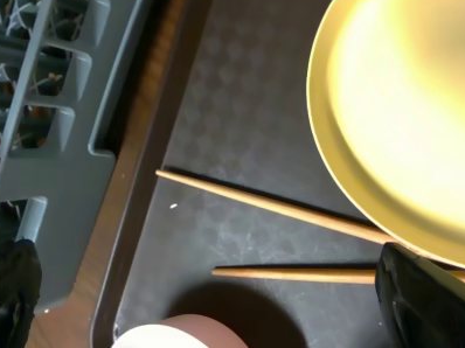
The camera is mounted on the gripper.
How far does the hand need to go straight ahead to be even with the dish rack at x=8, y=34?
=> approximately 29.7 cm
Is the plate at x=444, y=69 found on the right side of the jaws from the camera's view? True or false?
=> true
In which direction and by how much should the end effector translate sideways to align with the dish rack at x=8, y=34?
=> left 18.9 cm
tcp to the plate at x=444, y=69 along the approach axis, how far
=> approximately 13.1 cm
